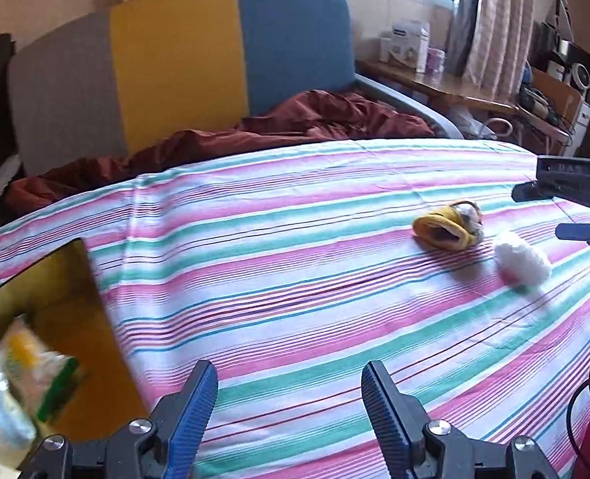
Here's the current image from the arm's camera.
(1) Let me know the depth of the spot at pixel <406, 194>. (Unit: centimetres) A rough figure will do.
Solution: 38 centimetres, roughly.
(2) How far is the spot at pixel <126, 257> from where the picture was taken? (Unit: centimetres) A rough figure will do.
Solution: Around 28 centimetres.
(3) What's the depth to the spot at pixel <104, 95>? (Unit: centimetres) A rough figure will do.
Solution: About 71 centimetres from the camera.
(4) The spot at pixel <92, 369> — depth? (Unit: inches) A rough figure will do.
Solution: Estimated at 7 inches.
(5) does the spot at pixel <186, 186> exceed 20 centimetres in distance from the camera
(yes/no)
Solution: Yes
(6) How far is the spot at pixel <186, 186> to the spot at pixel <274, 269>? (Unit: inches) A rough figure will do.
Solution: The distance is about 7 inches.
